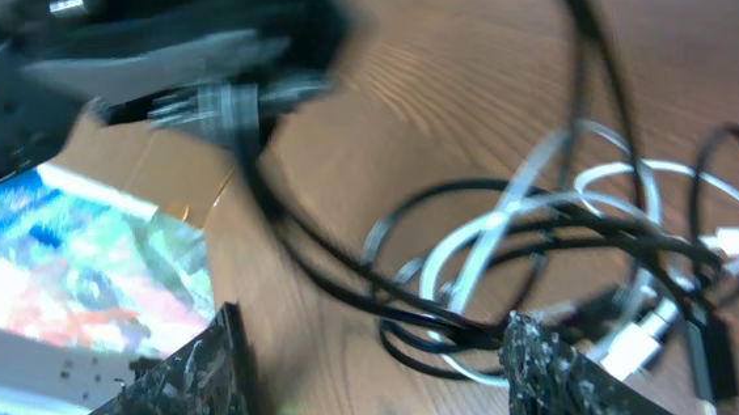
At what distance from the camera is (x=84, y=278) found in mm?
942

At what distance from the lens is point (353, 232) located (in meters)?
0.520

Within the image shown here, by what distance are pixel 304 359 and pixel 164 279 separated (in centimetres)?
67.5

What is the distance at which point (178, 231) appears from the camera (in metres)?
0.976

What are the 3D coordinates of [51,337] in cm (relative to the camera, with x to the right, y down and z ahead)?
(-75.7, 30.9, 97.9)

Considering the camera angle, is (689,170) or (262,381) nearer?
(689,170)

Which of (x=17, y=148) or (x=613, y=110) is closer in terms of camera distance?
(x=17, y=148)

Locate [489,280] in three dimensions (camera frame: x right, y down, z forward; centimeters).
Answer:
(9.8, 6.0, 35.1)

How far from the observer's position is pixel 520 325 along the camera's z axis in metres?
0.090

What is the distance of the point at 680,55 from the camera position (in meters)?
0.308

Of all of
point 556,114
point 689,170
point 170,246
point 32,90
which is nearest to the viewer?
point 32,90

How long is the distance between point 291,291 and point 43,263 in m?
0.683

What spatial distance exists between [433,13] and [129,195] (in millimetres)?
718

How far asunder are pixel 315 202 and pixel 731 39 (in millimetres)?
474

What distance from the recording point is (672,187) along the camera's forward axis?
27.8cm

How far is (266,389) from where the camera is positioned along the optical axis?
0.525m

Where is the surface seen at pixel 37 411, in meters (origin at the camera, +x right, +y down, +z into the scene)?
(-0.285, 0.175, 0.351)

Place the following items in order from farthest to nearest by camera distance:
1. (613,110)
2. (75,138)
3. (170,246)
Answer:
(170,246)
(75,138)
(613,110)

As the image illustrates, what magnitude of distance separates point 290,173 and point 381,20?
294 mm

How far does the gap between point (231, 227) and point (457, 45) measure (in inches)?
21.68

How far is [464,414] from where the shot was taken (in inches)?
12.59

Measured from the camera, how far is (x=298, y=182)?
689 millimetres

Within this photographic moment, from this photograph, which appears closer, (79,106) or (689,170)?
(79,106)
